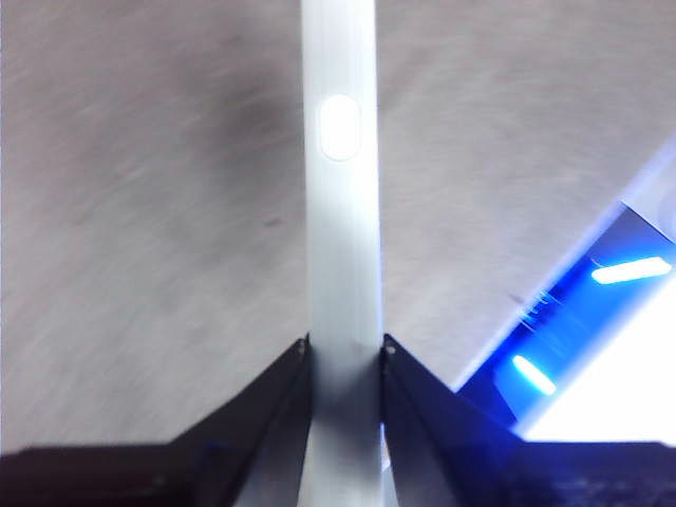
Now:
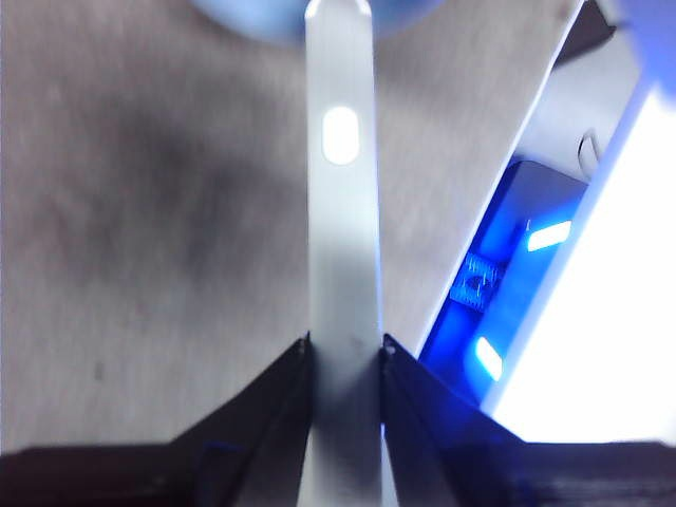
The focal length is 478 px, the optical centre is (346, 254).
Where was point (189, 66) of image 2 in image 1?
out of view
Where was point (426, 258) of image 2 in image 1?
[580, 200]
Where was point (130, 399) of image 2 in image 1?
[292, 251]
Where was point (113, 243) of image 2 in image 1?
hidden
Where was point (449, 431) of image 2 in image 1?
on the gripper
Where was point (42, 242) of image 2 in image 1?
[256, 101]
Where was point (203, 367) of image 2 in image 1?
hidden
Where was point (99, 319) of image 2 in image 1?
[285, 177]
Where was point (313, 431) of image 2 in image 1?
moved
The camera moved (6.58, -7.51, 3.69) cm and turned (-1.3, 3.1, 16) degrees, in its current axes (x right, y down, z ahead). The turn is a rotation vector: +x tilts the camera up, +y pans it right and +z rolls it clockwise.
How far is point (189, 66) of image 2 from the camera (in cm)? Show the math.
Match in image 1: out of view, so can't triangulate
Depth by eye: about 26.0 cm
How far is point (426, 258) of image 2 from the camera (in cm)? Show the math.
Match in image 1: (580, 200)
Lens distortion: small
Without the rotation = (580, 200) rotated by (1.3, -3.1, -16) degrees = (525, 133)
Shift in y = 133 - 258 = -125 px
Pixels from centre = 133 - 254 = -121 px
Depth = (focal length * move down - pixels from centre * move ahead) / shift = (478 * (-7.51) - (-121) * 3.69) / (-125) = (-3589.78 - (-446.49)) / (-125) = -3143.29 / (-125) = 25.1 cm
